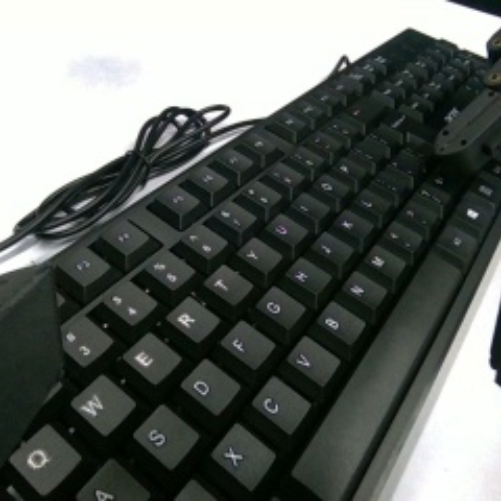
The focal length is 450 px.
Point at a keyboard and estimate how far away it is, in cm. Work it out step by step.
Location: (264, 297)
Endpoints: (109, 219), (435, 371)
Apparent size = √((435 - 109)² + (371 - 219)²) = 360 px
Actual size ≈ 13.0 cm
Depth = focal length · actual size / apparent size = 450 · 13.0 / 360 = 16.2 cm
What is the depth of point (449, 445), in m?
0.151
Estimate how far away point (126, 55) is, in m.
0.312
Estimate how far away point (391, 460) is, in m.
0.133
